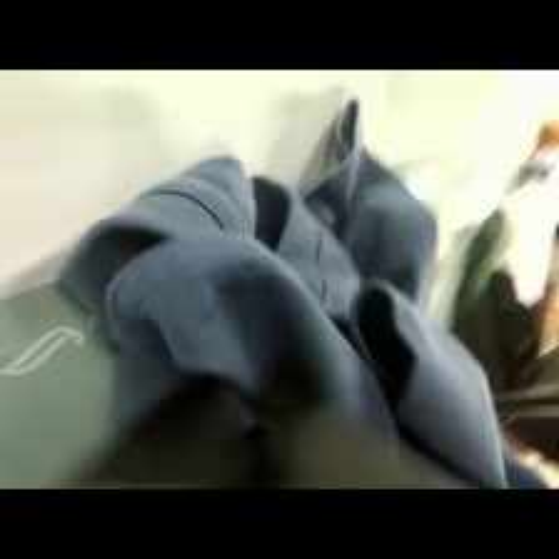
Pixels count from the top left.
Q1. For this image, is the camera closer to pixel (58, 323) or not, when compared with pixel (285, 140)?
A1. Yes

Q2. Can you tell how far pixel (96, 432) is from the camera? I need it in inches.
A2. 7.8 inches

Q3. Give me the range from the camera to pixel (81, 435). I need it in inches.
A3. 7.5 inches

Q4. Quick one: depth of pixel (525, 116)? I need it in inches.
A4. 32.0 inches

